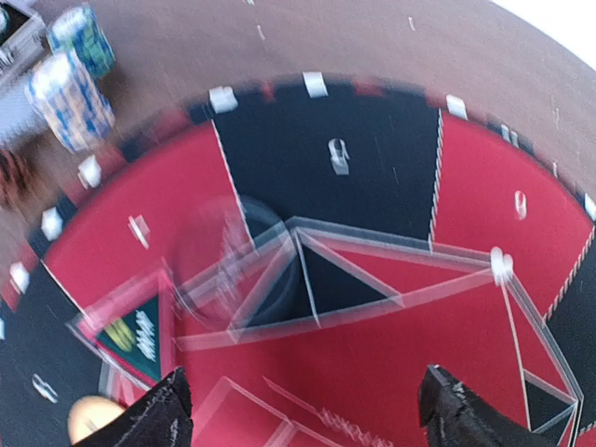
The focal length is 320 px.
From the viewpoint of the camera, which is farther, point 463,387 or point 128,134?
point 128,134

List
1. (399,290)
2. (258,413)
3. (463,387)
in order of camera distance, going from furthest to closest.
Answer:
(399,290) → (258,413) → (463,387)

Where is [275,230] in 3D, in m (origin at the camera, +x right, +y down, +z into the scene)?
(-0.014, 0.005, 0.157)

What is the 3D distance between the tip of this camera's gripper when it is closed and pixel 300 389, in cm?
4.6

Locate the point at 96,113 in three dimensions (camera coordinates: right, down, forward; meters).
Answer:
(-0.128, -0.067, 0.160)

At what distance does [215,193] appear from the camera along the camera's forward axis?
163 mm

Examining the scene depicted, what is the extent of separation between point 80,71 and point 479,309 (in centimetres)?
25.7

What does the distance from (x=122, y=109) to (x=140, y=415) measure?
196 mm

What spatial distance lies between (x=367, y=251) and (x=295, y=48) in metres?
0.151

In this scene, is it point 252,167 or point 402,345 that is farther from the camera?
point 252,167

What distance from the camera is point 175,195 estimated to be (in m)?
0.162

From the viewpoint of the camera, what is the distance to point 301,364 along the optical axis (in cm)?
13.6

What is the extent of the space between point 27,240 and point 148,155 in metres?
0.104

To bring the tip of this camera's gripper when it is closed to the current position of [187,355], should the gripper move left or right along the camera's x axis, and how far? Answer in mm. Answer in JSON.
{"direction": "left", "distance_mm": 57}

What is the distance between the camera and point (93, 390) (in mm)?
126

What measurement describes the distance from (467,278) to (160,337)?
0.522 ft

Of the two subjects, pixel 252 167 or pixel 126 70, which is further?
pixel 126 70

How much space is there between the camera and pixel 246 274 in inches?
5.87

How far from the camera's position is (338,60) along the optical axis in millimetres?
199

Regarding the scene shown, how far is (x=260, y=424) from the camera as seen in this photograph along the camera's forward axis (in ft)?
0.413

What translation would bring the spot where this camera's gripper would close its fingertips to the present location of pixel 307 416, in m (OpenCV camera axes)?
(0.001, 0.036, 0.035)

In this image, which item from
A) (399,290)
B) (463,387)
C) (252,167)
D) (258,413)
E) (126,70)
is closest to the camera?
(463,387)

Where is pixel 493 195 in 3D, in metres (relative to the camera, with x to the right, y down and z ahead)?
(0.114, -0.015, 0.165)

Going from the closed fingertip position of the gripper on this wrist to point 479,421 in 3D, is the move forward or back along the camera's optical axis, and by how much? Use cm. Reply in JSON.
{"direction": "back", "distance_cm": 3.5}

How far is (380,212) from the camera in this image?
0.527 ft

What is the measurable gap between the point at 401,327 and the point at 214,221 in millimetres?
107

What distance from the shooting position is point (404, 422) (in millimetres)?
126
